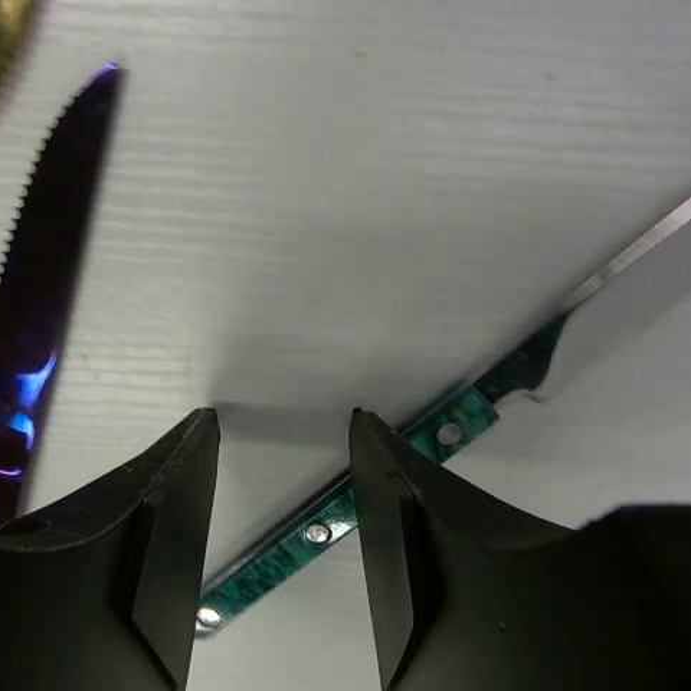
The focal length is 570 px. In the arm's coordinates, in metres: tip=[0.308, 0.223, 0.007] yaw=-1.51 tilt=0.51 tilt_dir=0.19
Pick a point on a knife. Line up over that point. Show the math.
Knife: at (32, 301)
Going straight down, the gripper lands at: (282, 417)
Gap right in the picture ≈ -0.064 m
Gap up in the picture ≈ 0.031 m
Picture right, in the arm's axes = (cos(yaw), sin(yaw)) = (cos(-1.51), sin(-1.51)) = (0.061, -0.998)
Picture up, in the arm's axes = (-sin(yaw), cos(yaw)) = (0.998, 0.061)
Move = gap right × picture right + gap up × picture up = -0.064 × (0.061, -0.998) + 0.031 × (0.998, 0.061) = (0.027, 0.066) m
Target = tip + move = (0.308, 0.223) + (0.027, 0.066) = (0.335, 0.289) m
Length of the move = √(0.027² + 0.066²) = 0.071 m
Lined up before moving (within 0.02 m)? 0.071 ≥ 0.02, so no
